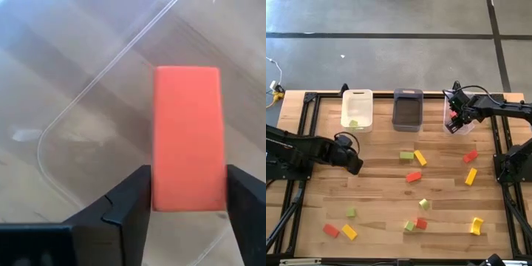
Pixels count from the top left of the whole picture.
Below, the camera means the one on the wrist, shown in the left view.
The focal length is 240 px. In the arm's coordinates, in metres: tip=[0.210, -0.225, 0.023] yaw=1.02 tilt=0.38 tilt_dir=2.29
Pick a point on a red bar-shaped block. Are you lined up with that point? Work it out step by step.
Red bar-shaped block: at (186, 136)
Where the gripper would land: (189, 174)
Gap right in the picture ≈ -0.002 m
Gap up in the picture ≈ 0.017 m
Picture right, in the arm's axes = (cos(yaw), sin(yaw)) = (cos(1.02), sin(1.02)) = (0.523, 0.852)
Picture up, in the arm's axes = (-sin(yaw), cos(yaw)) = (-0.852, 0.523)
Move = gap right × picture right + gap up × picture up = -0.002 × (0.523, 0.852) + 0.017 × (-0.852, 0.523) = (-0.016, 0.007) m
New position = tip + move = (0.210, -0.225) + (-0.016, 0.007) = (0.194, -0.218) m
Distance to move = √((-0.016)² + 0.007²) = 0.017 m
Lined up (within 0.02 m)? 0.017 < 0.02, so yes
